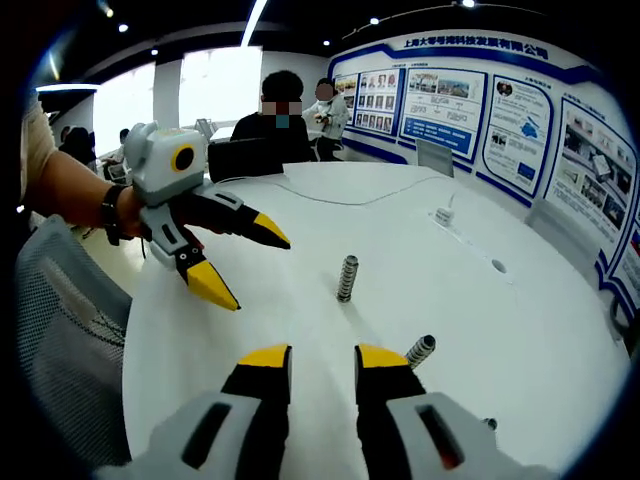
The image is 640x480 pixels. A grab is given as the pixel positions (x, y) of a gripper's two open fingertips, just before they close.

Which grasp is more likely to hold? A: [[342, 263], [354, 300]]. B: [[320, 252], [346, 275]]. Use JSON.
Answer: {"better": "A", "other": "finger_hits_object"}

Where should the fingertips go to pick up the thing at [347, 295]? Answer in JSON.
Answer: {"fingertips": [[331, 268], [365, 292]]}

